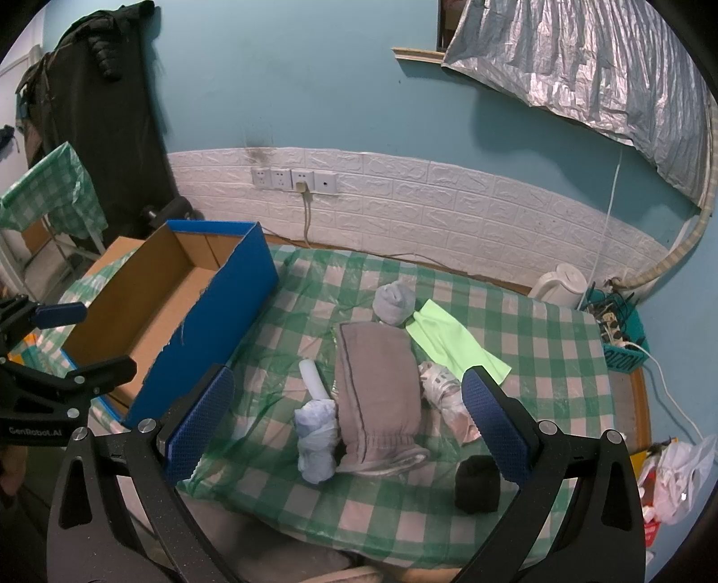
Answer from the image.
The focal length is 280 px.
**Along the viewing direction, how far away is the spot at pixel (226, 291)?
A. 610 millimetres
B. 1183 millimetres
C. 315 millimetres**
C

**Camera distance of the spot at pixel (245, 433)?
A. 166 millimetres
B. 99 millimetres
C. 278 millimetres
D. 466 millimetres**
C

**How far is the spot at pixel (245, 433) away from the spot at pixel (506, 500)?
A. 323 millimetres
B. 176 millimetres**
A

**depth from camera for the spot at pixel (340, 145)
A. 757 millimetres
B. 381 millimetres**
A

